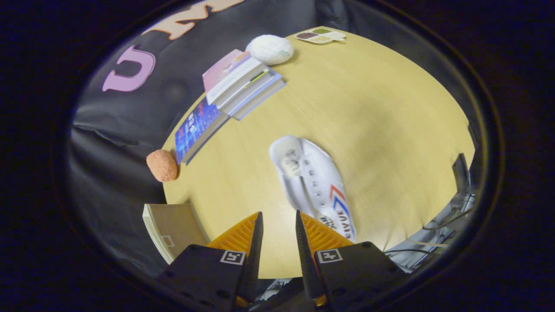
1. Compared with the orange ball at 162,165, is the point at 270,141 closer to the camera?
yes
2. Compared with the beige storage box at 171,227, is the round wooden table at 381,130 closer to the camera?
yes
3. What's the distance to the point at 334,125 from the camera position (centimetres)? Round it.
26 cm
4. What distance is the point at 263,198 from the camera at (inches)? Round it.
12 in
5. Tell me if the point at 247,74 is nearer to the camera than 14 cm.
no
